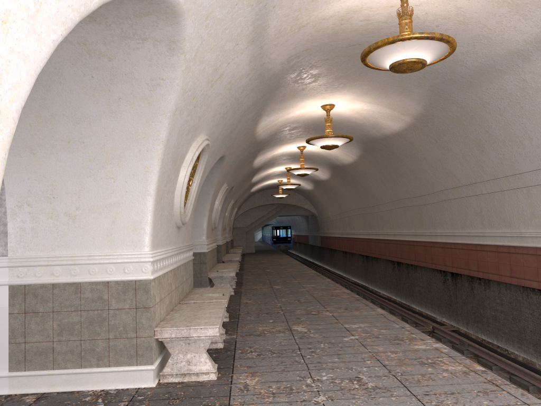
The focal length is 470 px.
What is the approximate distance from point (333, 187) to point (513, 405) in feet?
56.6

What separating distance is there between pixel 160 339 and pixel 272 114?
5.91 metres

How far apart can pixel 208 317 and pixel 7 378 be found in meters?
1.89

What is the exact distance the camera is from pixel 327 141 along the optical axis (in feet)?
31.8

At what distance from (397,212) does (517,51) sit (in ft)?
28.8

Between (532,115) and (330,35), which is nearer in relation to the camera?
(330,35)

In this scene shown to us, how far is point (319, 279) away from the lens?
42.2ft

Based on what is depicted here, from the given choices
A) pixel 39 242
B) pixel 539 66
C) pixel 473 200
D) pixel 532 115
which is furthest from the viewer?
pixel 473 200

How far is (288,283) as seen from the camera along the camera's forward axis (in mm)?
12226

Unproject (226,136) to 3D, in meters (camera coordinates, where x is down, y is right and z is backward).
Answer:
(-1.11, -0.73, -7.81)

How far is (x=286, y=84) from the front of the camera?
763 cm

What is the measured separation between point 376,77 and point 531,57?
2.74 meters

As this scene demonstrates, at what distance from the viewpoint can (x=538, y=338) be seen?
307 inches

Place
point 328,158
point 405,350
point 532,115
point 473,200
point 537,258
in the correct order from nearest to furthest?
point 405,350 < point 532,115 < point 537,258 < point 473,200 < point 328,158

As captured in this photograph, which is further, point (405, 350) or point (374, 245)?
point (374, 245)

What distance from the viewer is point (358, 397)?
12.5 ft

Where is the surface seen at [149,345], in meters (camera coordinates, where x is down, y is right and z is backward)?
(1.31, -1.12, -4.31)

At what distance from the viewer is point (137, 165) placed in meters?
4.30

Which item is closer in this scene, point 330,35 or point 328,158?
point 330,35

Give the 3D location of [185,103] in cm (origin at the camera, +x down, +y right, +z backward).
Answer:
(-93, -80, -438)

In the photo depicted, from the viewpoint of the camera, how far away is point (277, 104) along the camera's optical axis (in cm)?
869

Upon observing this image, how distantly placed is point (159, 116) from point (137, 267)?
141 centimetres

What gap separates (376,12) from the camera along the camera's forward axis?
5.73m
